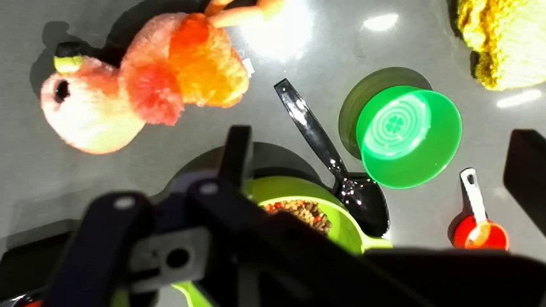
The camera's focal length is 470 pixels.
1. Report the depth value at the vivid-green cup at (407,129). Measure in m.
That's 0.565 metres.
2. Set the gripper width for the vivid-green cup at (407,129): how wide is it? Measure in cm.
It measures about 11.9 centimetres.
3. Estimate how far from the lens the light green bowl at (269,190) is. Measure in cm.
Looks like 47.3 centimetres.
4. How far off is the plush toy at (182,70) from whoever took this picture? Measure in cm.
The plush toy at (182,70) sits about 39.2 centimetres away.
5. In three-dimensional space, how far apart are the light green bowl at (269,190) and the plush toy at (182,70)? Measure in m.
Roughly 0.156 metres.
